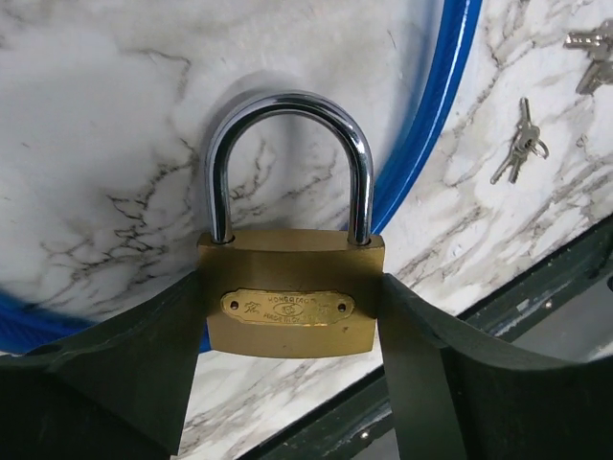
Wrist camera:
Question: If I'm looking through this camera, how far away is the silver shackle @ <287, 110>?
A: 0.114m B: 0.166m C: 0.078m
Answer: A

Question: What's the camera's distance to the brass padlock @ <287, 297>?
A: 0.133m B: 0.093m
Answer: A

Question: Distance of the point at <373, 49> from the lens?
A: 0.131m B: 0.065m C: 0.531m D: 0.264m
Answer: A

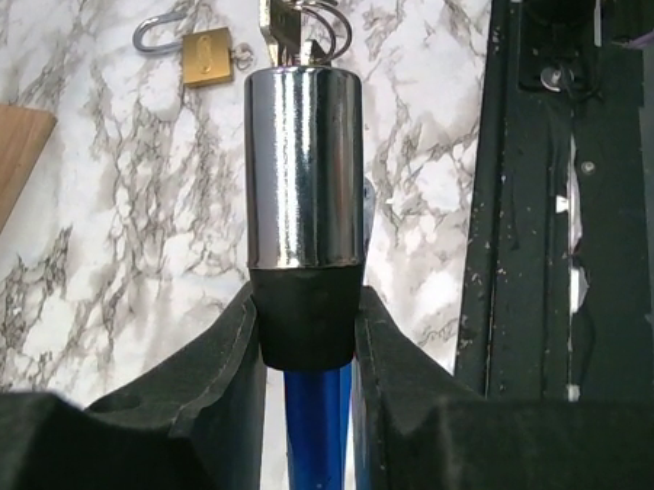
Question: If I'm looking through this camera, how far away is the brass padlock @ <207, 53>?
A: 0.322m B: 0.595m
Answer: B

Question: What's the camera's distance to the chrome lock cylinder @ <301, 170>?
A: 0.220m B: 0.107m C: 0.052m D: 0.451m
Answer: B

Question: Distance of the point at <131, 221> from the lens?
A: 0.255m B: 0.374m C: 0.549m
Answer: C

